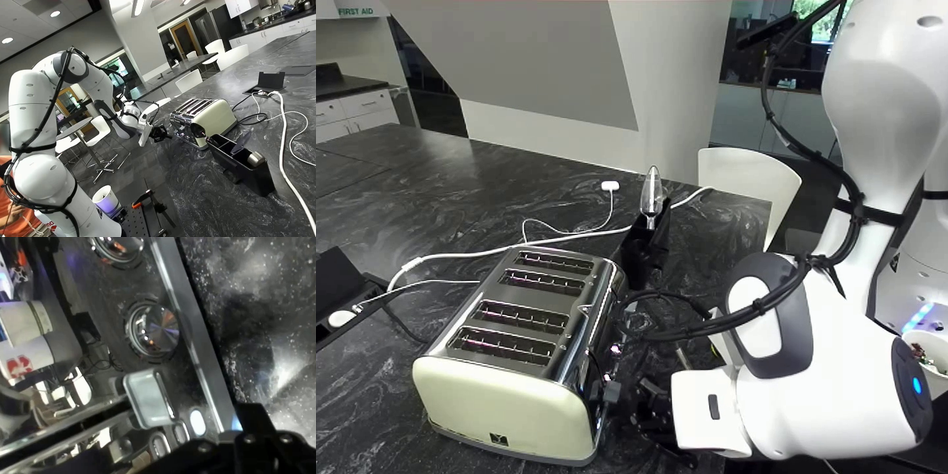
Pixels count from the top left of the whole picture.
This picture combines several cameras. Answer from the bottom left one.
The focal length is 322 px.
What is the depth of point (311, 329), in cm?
18.4
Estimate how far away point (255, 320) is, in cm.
20.4
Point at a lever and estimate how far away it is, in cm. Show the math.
Location: (148, 397)
Endpoints: (138, 371), (156, 426)
Span in pixels = sqrt((156 - 138)^2 + (426 - 371)^2) = 58 px
Physical span ≈ 3.0 cm
Depth = focal length * physical span / span in pixels = 322 * 3.0 / 58 = 16.7 cm
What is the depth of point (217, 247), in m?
0.20
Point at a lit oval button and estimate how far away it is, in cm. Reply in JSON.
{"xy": [198, 422], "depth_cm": 20.7}
